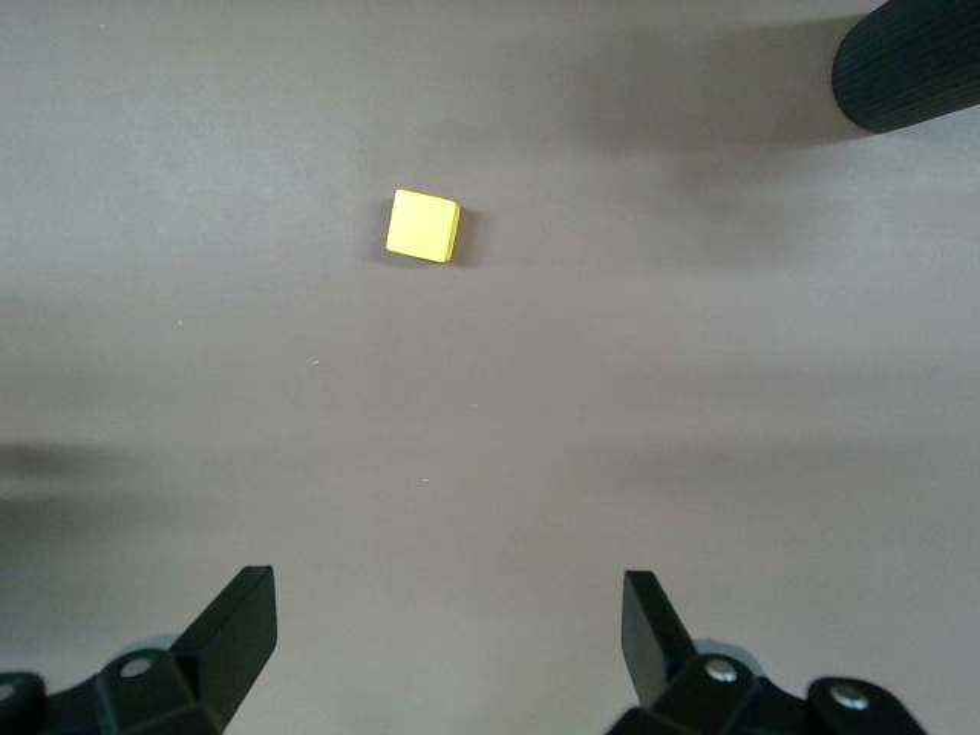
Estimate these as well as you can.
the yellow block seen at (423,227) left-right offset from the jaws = 4 centimetres to the left.
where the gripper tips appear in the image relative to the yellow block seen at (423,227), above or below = Below.
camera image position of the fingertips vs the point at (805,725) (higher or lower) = Higher.
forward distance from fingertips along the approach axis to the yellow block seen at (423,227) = 34 centimetres.
